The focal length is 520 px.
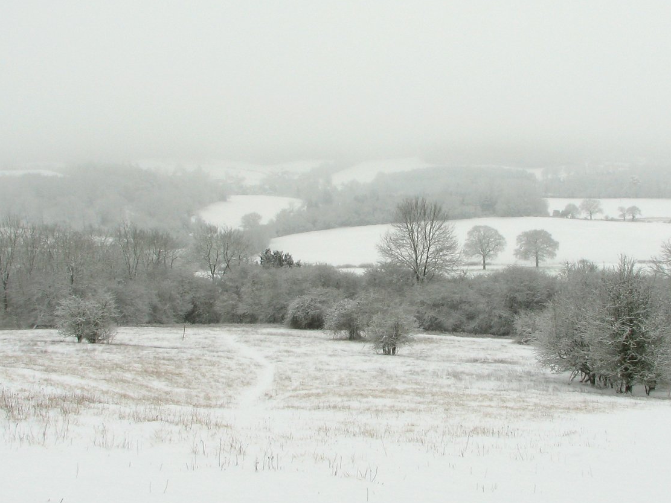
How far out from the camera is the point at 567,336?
33.3 meters

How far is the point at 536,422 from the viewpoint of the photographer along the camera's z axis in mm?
16891

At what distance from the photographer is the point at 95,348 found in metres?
40.4

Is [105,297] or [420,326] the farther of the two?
[420,326]

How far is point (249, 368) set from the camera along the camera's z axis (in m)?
36.4

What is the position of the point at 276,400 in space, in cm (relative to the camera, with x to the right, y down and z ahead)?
(-280, 719, 2510)

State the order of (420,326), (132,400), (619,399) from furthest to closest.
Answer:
(420,326)
(619,399)
(132,400)

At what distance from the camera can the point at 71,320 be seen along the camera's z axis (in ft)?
142

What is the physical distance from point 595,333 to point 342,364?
17.5 m

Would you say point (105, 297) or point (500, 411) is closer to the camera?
point (500, 411)

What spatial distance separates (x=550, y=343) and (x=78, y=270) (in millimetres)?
64715

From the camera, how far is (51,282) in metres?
69.0

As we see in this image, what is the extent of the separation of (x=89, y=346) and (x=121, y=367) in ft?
41.6

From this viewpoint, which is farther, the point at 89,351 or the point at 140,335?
the point at 140,335

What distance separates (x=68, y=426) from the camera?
11189 mm

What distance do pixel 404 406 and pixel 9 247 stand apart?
79.9 m

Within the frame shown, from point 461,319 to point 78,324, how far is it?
150 ft

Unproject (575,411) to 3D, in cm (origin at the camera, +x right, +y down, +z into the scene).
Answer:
(980, 653, 2032)

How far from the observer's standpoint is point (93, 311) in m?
43.5

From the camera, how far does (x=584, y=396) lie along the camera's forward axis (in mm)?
27208

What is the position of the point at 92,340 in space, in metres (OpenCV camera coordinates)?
(-19.88, 7.34, 44.29)

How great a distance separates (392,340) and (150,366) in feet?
68.8

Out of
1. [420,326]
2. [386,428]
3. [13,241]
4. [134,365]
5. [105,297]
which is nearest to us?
[386,428]
